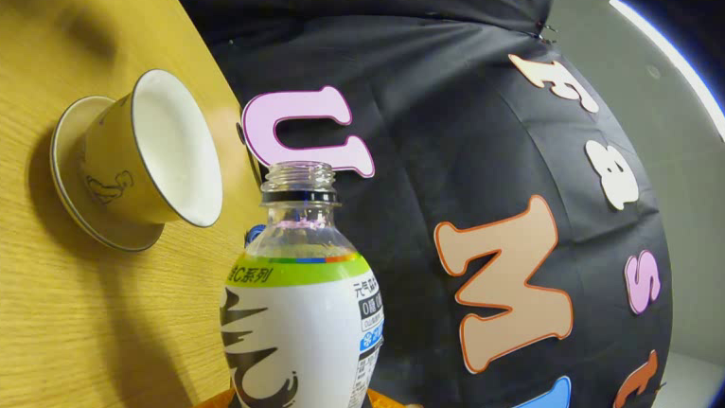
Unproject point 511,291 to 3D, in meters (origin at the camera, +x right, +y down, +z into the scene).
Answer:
(0.348, 0.202, 0.606)

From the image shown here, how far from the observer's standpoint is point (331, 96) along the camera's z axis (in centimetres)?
76.5

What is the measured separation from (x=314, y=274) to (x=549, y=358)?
79.5 centimetres

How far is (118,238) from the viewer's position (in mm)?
85

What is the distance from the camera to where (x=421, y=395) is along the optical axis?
0.543 m

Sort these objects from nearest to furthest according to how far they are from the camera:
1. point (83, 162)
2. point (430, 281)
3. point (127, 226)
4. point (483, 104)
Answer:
point (83, 162) < point (127, 226) < point (430, 281) < point (483, 104)

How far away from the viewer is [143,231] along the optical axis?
0.342 ft

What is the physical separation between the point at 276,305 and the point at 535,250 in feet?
2.324

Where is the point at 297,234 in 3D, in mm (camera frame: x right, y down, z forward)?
(-22, 11, 99)

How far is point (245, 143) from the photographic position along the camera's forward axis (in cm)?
66.3

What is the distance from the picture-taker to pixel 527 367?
0.559 metres

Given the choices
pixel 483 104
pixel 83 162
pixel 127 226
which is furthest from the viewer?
pixel 483 104

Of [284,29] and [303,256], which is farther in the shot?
[284,29]

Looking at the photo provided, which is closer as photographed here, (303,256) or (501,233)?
(303,256)

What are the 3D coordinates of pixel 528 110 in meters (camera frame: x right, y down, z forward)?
(0.504, -0.337, 0.777)

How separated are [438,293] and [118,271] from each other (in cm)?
60.4

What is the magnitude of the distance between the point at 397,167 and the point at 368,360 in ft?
2.104

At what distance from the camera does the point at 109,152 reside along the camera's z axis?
0.071 m

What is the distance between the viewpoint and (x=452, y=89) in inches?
30.91

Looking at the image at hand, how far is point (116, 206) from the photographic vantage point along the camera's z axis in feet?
0.265

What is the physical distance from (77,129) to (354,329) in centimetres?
13.1
